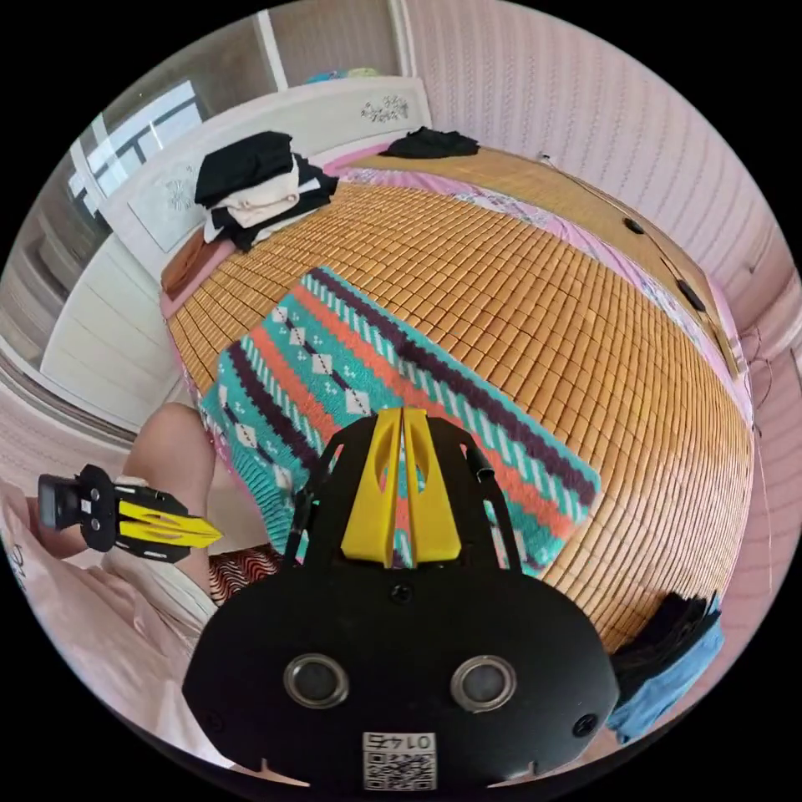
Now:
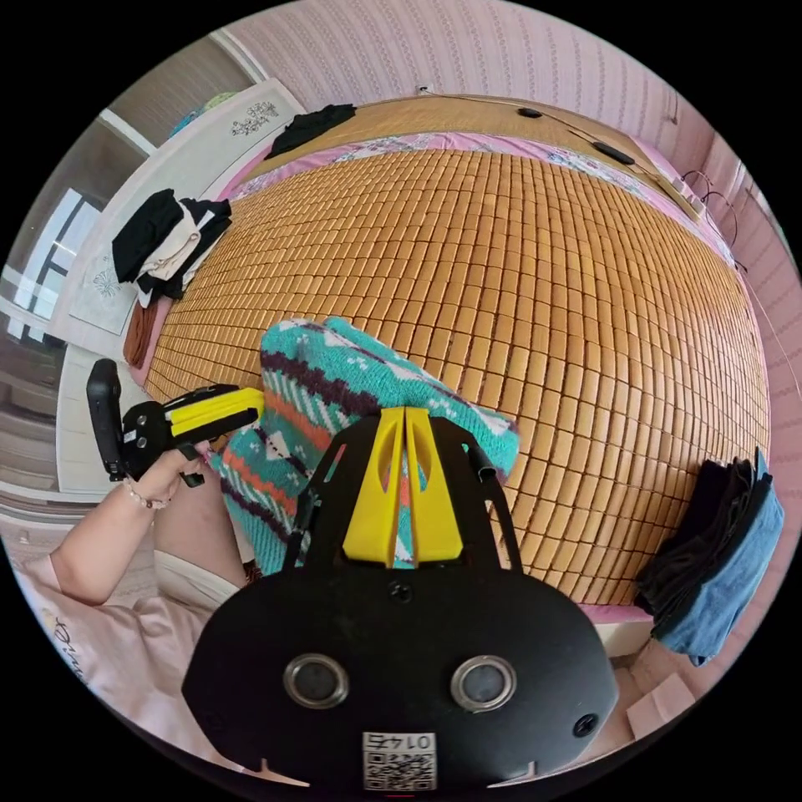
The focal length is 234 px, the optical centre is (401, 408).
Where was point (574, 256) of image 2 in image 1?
[638, 401]
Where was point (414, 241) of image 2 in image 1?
[519, 329]
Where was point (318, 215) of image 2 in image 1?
[429, 247]
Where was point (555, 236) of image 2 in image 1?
[630, 375]
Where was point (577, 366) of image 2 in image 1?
[611, 502]
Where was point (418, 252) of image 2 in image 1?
[520, 343]
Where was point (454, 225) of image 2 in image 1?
[557, 329]
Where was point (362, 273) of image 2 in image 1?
[462, 334]
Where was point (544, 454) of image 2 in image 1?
[563, 567]
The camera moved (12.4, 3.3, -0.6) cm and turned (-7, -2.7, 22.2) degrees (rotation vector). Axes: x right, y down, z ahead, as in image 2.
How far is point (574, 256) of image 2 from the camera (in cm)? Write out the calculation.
In image 1: (638, 401)
Lens distortion: too large to triangulate
Estimated depth ~ 27.0 cm
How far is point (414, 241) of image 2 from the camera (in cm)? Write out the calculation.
In image 1: (519, 329)
Lens distortion: too large to triangulate
Estimated depth ~ 34.4 cm
